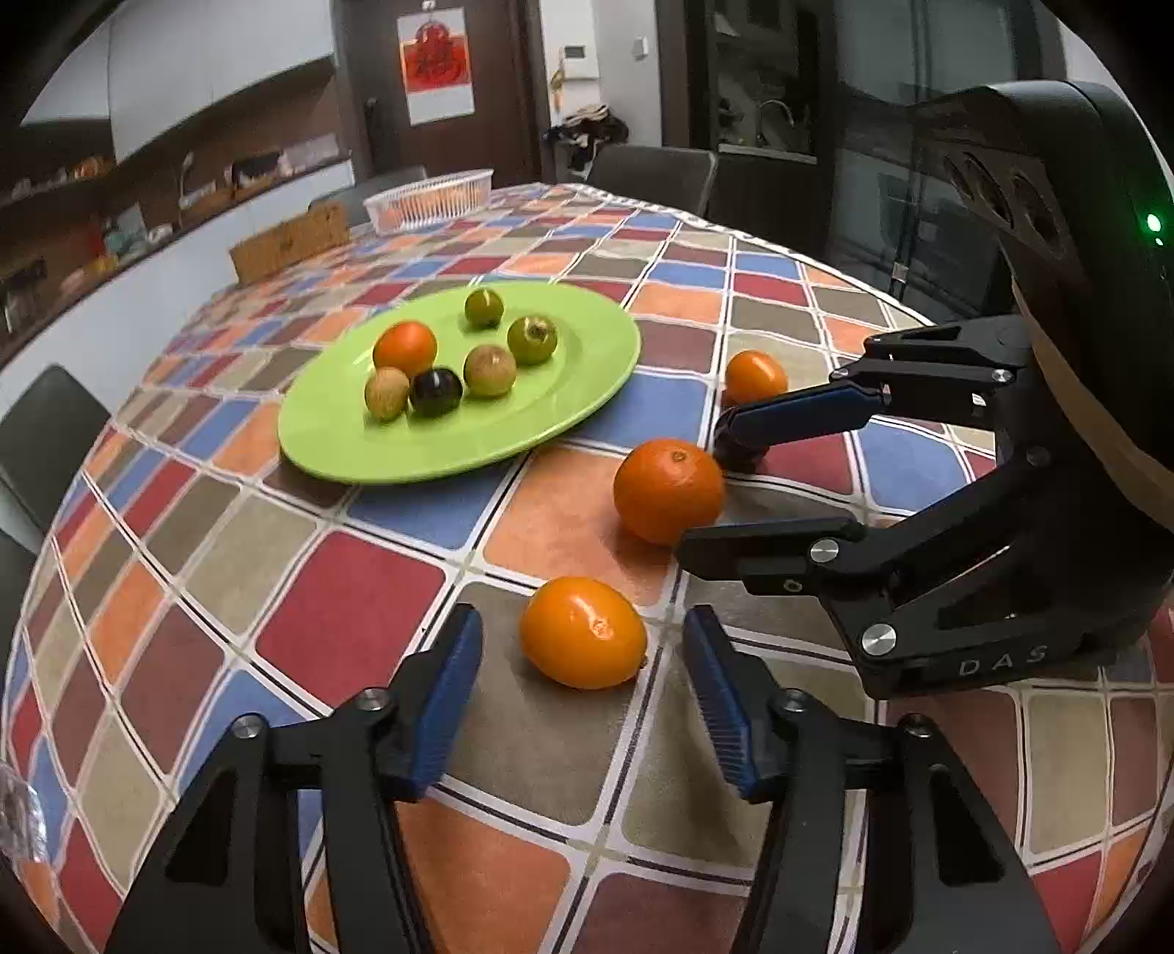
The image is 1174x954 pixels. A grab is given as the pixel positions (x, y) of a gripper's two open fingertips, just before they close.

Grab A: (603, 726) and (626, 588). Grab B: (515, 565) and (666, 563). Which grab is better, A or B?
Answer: A

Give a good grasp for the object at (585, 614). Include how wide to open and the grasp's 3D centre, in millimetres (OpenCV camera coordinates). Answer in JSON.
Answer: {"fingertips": [[492, 659], [677, 633]], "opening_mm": 59, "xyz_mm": [1, 46, 135]}

